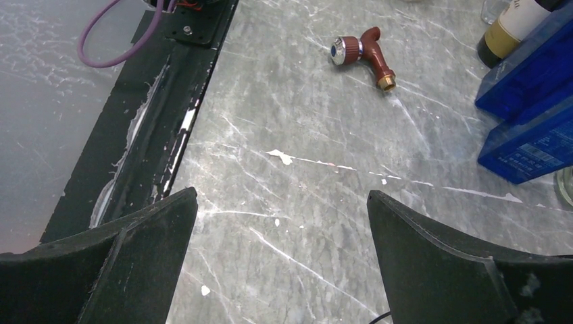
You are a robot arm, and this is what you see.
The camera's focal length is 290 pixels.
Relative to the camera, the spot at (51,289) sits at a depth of 0.061 meters.
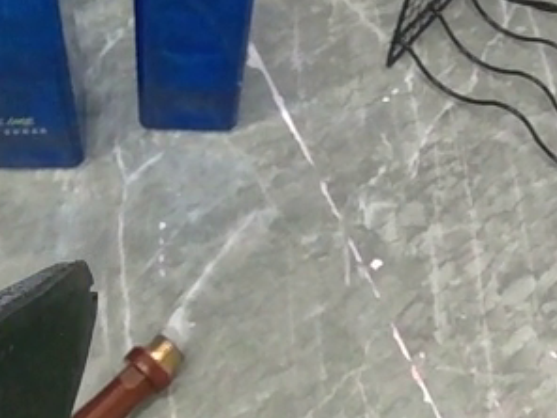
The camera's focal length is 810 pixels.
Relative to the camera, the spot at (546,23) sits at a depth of 0.595 meters.
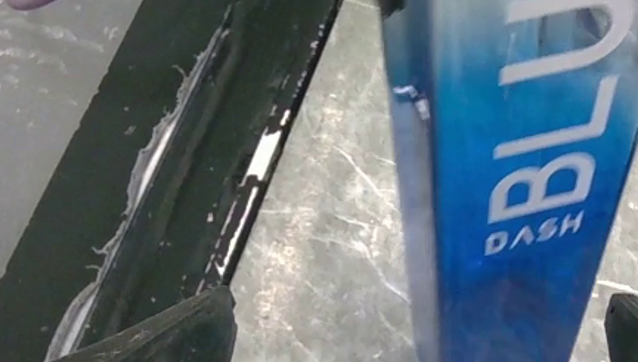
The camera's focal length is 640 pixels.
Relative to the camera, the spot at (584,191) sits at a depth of 0.170 meters.
